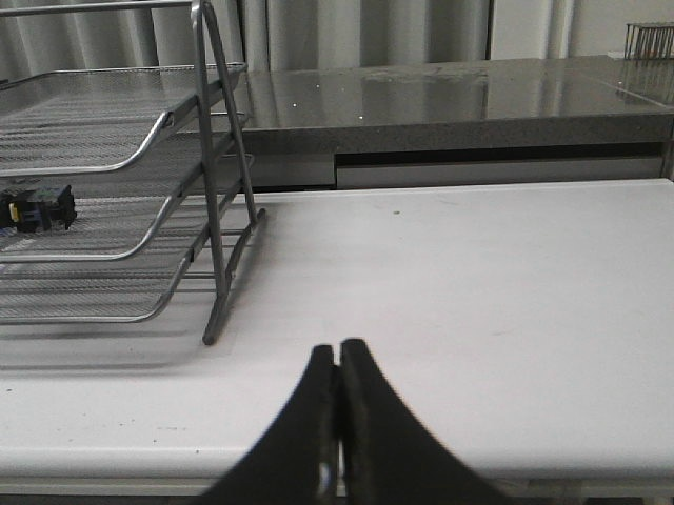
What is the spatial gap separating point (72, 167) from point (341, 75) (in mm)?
835

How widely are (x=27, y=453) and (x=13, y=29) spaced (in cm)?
118.0

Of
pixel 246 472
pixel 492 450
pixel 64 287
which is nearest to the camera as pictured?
pixel 246 472

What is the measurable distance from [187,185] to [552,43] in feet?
3.404

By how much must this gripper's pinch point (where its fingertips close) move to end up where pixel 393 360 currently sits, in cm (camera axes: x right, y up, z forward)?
(4.1, -6.4, 29.7)

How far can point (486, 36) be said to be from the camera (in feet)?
3.850

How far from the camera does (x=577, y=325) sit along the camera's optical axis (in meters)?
0.445

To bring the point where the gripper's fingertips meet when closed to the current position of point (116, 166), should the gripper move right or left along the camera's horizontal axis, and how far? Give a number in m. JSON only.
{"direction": "left", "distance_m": 0.159}

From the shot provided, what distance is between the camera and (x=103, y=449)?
34.7 cm

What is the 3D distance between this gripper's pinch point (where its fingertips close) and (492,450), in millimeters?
254

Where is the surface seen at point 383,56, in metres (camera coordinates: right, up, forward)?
(0.103, 0.444, 1.241)

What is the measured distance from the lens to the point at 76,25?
3.821 feet

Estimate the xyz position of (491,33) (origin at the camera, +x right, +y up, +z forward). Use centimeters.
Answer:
(33.9, 47.1, 117.3)

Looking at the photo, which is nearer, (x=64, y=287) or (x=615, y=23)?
(x=64, y=287)

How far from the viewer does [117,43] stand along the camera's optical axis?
1.206m

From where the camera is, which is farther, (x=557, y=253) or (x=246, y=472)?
(x=557, y=253)

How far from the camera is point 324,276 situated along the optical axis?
1.777 feet

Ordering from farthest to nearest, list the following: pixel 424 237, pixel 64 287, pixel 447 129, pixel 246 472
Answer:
pixel 447 129
pixel 424 237
pixel 64 287
pixel 246 472

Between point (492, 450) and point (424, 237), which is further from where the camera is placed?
point (424, 237)

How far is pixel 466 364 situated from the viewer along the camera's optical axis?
40.6 centimetres

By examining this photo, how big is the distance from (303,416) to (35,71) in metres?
1.370

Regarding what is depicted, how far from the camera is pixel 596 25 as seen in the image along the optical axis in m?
1.155

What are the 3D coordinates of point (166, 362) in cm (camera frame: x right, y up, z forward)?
(-14.3, -9.9, 42.5)

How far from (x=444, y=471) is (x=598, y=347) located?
0.406m

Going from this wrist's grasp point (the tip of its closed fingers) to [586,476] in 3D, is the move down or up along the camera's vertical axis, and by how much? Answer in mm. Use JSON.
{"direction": "down", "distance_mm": 112}

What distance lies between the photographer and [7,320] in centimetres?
40.9

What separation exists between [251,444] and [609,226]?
0.489 m
